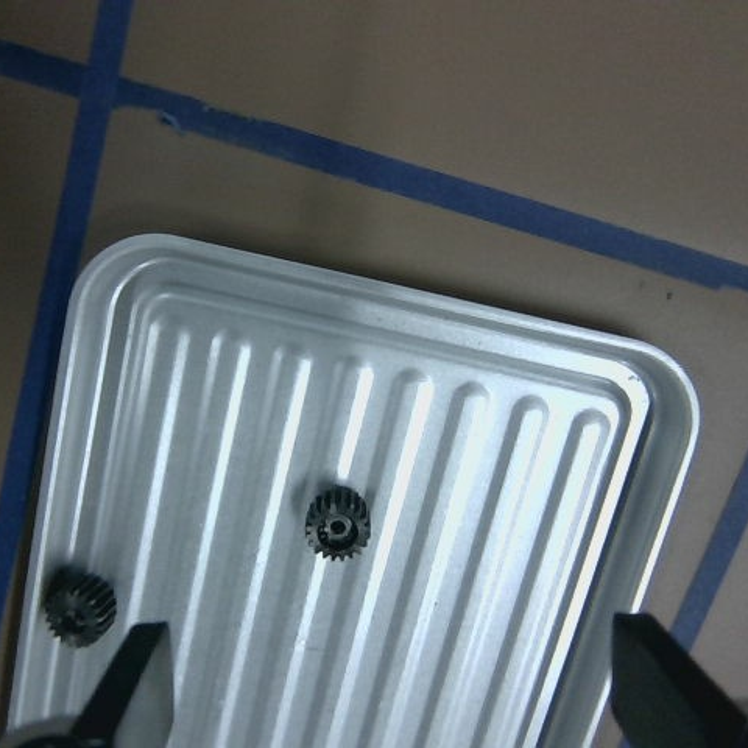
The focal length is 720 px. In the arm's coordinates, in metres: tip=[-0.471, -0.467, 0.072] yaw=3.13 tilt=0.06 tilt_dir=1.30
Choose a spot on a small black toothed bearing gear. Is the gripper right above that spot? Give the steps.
Small black toothed bearing gear: pixel (338, 530)
Where the gripper would land: (373, 511)
Gap right in the picture ≈ -0.011 m
Gap up in the picture ≈ -0.006 m
Picture right, in the arm's axes = (cos(yaw), sin(yaw)) = (cos(3.13), sin(3.13)) = (-1.000, 0.012)
Picture up, in the arm's axes = (-sin(yaw), cos(yaw)) = (-0.012, -1.000)
Move = gap right × picture right + gap up × picture up = -0.011 × (-1.000, 0.012) + (-0.006) × (-0.012, -1.000) = (0.011, 0.006) m
Target = tip + move = (-0.471, -0.467) + (0.011, 0.006) = (-0.460, -0.461) m
Length of the move = √(0.011² + 0.006²) = 0.013 m
Lined up (within 0.02 m)? 0.013 < 0.02, so yes
